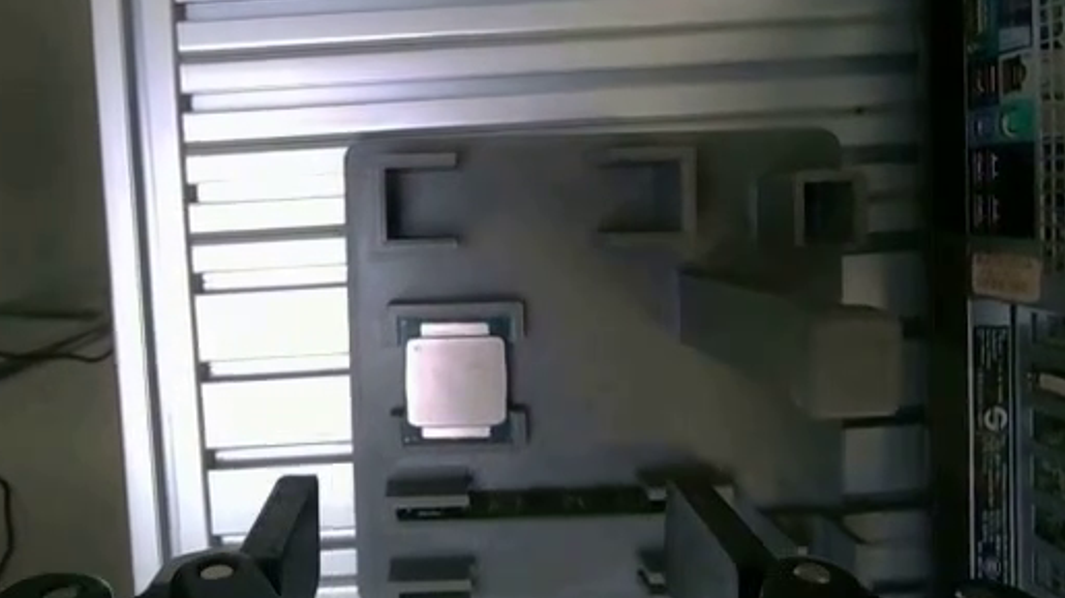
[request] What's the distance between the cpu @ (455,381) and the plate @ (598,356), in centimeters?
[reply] approximately 6.5 cm
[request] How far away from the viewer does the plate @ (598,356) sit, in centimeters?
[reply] approximately 35.2 cm
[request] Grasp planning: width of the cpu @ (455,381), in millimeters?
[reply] approximately 42 mm
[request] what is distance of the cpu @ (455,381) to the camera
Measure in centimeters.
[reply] approximately 33.7 cm
